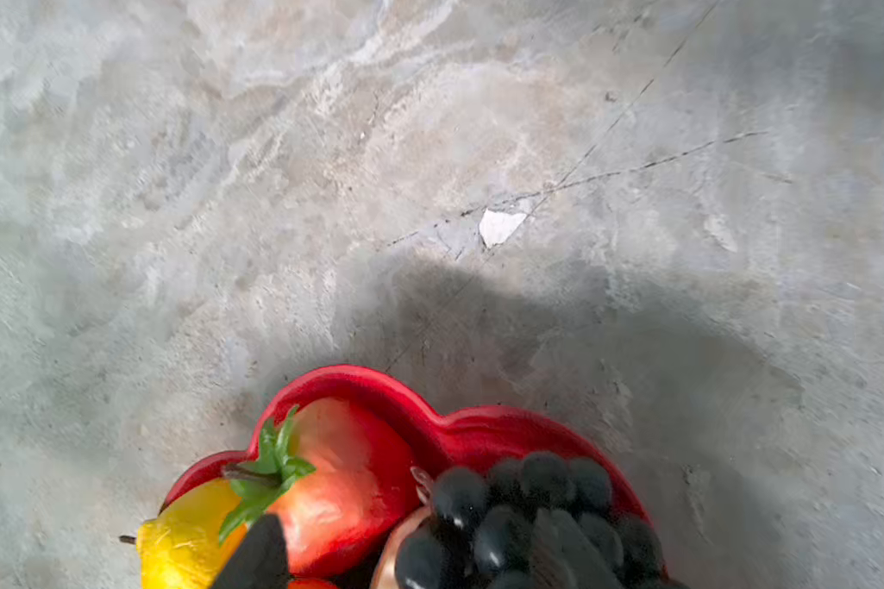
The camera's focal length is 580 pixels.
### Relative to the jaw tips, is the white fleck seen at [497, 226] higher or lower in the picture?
Higher

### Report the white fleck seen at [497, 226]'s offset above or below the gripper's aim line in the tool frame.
3 centimetres down

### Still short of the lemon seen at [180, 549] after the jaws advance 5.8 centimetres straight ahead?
Yep

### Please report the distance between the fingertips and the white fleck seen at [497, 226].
17 centimetres

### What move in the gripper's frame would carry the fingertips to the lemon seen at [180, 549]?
8 centimetres left, 11 centimetres down, 7 centimetres forward

